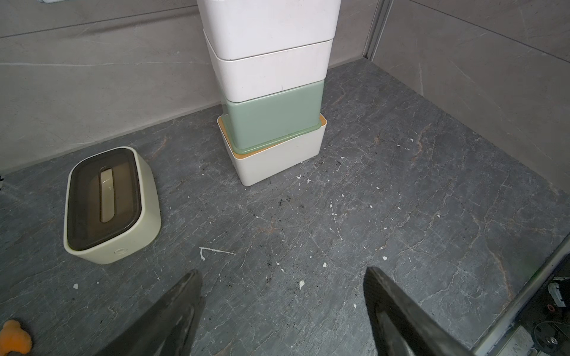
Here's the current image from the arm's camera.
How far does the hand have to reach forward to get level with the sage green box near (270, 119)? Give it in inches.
11.3 inches
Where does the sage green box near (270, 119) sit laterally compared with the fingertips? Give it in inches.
left 1.0 inches
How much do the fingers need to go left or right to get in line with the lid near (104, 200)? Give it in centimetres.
left 31.9 centimetres
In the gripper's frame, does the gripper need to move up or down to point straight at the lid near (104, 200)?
down
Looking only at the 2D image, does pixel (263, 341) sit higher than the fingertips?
no
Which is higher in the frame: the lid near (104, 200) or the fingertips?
the lid near (104, 200)
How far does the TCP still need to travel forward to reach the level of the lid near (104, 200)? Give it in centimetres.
22.9 centimetres
